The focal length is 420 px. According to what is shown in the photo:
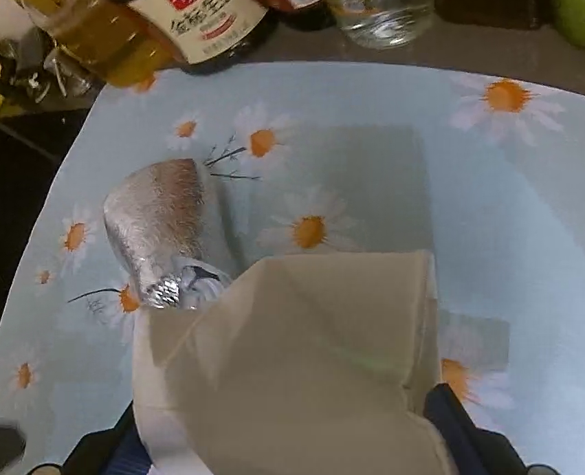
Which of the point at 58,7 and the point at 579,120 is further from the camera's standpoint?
the point at 58,7

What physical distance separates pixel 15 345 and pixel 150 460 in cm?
33.3

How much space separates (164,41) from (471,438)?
0.316 m

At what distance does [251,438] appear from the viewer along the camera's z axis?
0.081m

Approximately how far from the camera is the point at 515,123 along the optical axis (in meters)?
0.194

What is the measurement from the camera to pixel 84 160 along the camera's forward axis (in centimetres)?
36.6

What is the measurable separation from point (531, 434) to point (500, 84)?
7.05 inches

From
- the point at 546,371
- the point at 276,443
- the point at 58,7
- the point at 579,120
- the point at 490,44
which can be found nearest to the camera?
the point at 276,443

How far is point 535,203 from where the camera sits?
0.578ft

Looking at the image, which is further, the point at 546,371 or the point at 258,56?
the point at 258,56

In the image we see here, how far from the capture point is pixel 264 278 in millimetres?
113

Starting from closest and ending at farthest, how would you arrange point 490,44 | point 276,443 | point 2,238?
1. point 276,443
2. point 490,44
3. point 2,238

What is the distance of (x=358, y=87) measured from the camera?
0.246 meters

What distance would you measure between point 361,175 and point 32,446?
0.336 meters

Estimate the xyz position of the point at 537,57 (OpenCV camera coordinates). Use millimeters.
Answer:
(140, -109, 199)

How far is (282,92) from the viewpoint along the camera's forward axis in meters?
0.273

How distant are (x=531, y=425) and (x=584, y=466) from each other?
3.2cm

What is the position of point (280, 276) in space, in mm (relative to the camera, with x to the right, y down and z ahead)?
(-3, 11, 114)

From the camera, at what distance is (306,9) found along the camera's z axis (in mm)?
264

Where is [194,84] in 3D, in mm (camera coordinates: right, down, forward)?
(-79, -126, 324)

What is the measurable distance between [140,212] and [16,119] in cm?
55.2

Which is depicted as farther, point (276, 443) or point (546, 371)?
point (546, 371)

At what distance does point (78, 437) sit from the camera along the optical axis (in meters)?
0.254
